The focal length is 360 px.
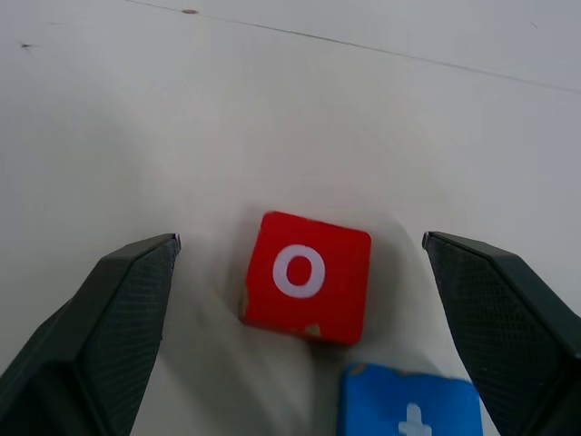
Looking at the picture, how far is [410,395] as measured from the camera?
0.291 feet

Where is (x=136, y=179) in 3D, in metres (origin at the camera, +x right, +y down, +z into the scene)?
(-0.050, -0.013, 0.121)

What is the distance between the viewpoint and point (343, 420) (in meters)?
0.087

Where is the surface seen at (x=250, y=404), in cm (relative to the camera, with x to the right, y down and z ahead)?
(-0.9, 5.0, 9.5)

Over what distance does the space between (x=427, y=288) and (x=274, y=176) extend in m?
0.062

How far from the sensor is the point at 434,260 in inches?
3.81

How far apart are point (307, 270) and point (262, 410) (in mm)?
39

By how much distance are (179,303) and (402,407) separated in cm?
6.6

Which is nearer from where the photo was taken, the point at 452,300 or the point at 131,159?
the point at 452,300

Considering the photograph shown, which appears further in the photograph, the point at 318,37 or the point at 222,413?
the point at 318,37

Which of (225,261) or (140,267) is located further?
(225,261)

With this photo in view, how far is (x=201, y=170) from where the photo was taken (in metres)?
0.125

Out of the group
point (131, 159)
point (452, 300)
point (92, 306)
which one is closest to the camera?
point (92, 306)

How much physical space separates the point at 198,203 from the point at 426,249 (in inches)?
2.88

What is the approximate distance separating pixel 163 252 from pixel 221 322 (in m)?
0.028

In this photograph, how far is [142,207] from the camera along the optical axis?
0.116 meters

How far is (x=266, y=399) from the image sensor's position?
0.314ft

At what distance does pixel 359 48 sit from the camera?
0.162 metres

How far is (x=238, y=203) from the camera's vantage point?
119 mm

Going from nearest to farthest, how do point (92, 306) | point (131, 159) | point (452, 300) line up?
point (92, 306)
point (452, 300)
point (131, 159)

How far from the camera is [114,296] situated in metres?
0.064

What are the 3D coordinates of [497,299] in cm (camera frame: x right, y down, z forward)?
(4.1, 1.6, 6.9)
